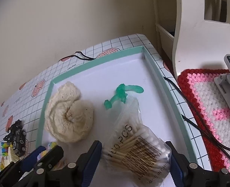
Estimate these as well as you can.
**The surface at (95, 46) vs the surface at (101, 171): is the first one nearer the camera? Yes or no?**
No.

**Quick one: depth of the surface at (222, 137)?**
Measured from the camera, the surface at (222, 137) is 107 millimetres away.

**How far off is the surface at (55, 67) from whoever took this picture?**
The distance from the camera to the surface at (55, 67) comes out to 378 millimetres.

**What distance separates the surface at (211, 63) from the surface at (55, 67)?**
The estimated distance from the surface at (55, 67) to the surface at (211, 63) is 462 millimetres.

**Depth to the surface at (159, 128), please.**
In this image, the depth of the surface at (159, 128) is roughly 141 millimetres.

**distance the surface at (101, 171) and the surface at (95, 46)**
A straight line from the surface at (101, 171) to the surface at (95, 46) would be 358 millimetres long.

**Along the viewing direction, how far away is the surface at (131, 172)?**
The depth of the surface at (131, 172) is 88 millimetres.

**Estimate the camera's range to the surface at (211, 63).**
Seen from the camera, the surface at (211, 63) lies at a depth of 177 millimetres.

